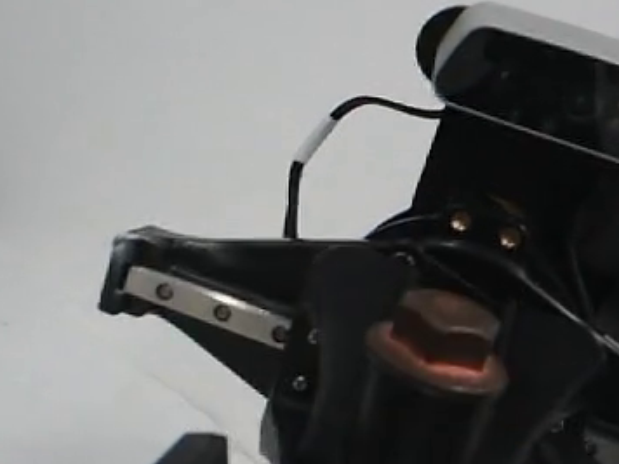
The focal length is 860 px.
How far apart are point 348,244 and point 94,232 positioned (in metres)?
0.627

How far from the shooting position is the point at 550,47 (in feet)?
0.651

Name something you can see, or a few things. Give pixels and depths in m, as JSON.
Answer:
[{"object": "held bolt", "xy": [437, 346], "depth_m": 0.115}]

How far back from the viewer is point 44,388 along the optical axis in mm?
698

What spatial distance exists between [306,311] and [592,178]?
87 mm

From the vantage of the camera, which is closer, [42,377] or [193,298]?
[193,298]

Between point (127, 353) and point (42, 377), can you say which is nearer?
point (42, 377)

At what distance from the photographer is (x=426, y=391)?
11.0 centimetres

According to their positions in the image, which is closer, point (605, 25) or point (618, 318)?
point (618, 318)

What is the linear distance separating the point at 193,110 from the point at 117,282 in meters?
0.535

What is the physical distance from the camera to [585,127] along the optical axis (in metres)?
0.205

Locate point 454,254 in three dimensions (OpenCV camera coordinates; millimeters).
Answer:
(33, 5, 194)

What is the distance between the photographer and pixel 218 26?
69.7cm

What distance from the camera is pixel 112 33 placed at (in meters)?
0.728

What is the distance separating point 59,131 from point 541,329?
658 millimetres

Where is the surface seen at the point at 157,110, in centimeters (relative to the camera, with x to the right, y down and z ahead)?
(-12.7, -10.2, 73.3)

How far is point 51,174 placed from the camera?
0.780 m

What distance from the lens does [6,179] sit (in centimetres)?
79.5
